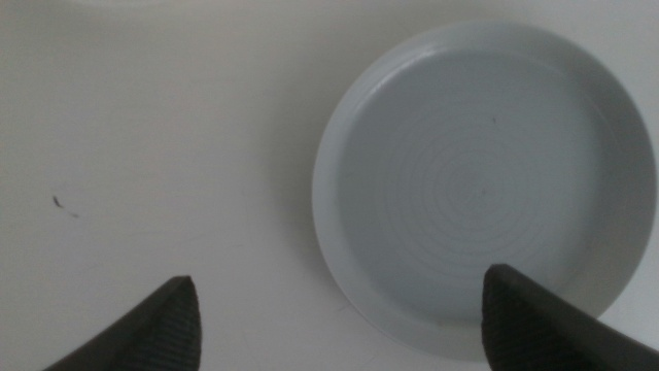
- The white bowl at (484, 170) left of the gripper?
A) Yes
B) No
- B
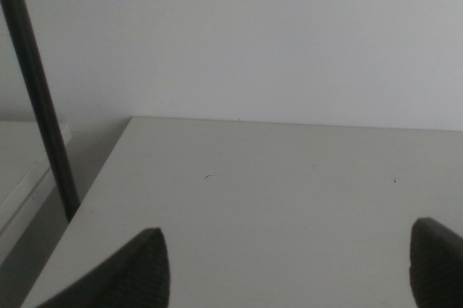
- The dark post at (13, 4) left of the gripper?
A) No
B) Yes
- B
